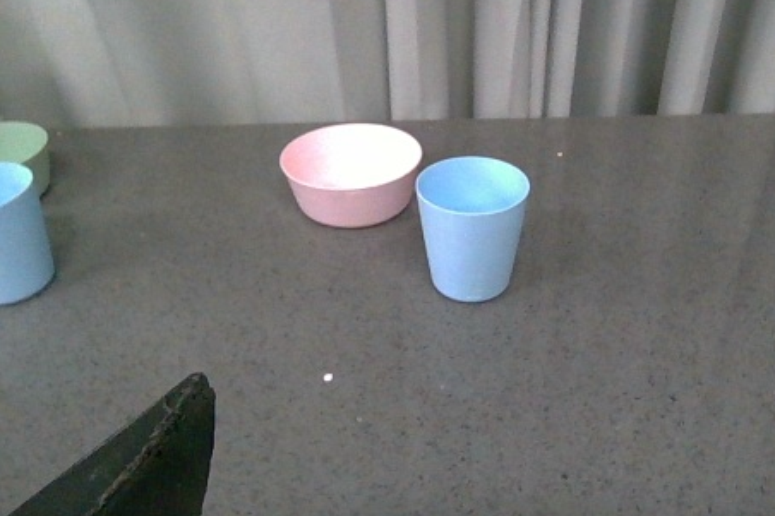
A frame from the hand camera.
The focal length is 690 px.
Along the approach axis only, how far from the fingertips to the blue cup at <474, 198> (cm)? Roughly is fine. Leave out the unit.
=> 37
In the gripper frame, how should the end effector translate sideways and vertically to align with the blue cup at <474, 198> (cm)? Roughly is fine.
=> 2 right / 16 down
